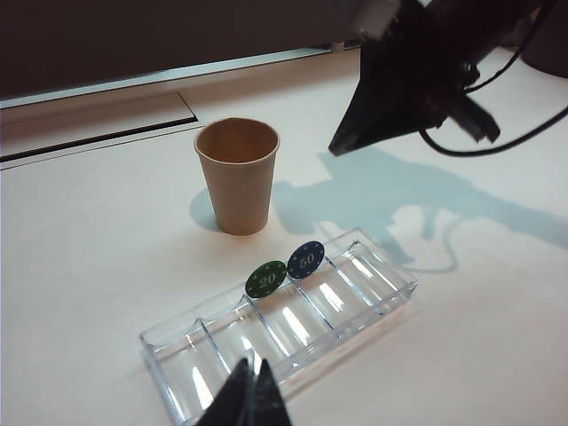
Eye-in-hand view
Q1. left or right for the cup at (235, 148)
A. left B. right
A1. A. left

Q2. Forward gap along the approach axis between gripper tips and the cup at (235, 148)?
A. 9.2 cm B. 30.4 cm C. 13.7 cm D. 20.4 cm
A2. B. 30.4 cm

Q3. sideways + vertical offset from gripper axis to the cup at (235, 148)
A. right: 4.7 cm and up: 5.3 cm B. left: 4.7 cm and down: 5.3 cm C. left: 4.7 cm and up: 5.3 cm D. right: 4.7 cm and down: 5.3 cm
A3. B. left: 4.7 cm and down: 5.3 cm

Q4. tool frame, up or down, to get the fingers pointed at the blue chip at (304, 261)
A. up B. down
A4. B. down

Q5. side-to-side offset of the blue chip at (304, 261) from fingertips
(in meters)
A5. Right: 0.018 m

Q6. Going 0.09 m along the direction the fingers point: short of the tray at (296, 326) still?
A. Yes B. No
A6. A. Yes

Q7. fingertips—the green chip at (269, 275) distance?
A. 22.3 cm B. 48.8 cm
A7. A. 22.3 cm

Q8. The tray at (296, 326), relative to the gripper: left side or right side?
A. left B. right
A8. B. right

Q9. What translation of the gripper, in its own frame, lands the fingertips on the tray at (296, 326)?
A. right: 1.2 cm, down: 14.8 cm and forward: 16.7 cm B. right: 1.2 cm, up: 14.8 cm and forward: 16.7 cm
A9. A. right: 1.2 cm, down: 14.8 cm and forward: 16.7 cm

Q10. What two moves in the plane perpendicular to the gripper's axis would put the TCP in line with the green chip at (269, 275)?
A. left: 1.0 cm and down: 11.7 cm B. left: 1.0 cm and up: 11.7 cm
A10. A. left: 1.0 cm and down: 11.7 cm

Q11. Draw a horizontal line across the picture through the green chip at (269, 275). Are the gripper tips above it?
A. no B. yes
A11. A. no

